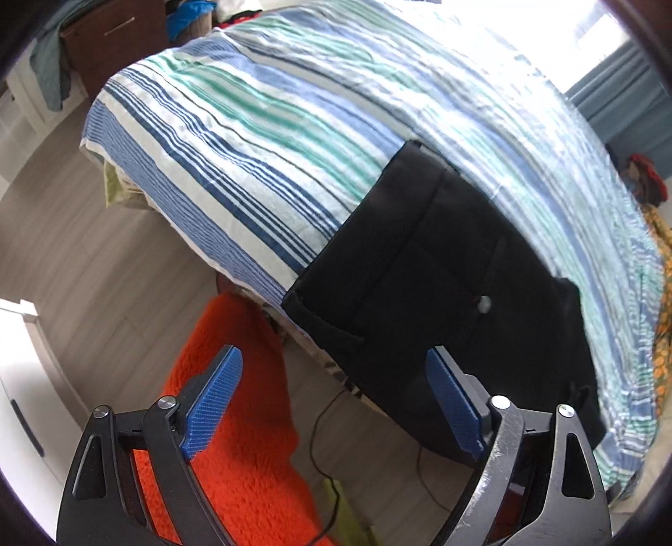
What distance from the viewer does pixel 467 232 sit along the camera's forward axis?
0.518ft

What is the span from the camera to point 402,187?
152 millimetres

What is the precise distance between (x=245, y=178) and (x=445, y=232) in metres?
0.143

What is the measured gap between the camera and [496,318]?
16.1cm

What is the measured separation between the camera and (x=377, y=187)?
15.1 centimetres

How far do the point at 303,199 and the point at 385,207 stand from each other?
59mm

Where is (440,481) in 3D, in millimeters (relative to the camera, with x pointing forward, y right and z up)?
(611, 366, -715)

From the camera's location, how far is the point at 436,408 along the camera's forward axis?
14.2 cm

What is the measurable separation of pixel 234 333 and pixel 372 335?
202 millimetres

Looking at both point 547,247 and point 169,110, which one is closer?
point 169,110

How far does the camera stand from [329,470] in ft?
1.849

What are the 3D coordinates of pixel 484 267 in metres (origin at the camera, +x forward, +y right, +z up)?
(0.159, 0.105, 0.004)

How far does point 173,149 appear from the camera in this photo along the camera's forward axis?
17.0 centimetres

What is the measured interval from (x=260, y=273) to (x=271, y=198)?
5.2cm

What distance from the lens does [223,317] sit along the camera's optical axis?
30.4 cm

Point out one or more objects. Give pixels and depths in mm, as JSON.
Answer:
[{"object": "bed", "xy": [260, 125], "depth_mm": 195}]

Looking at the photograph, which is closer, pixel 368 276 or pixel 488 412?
pixel 488 412

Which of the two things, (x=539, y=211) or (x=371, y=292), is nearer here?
(x=371, y=292)
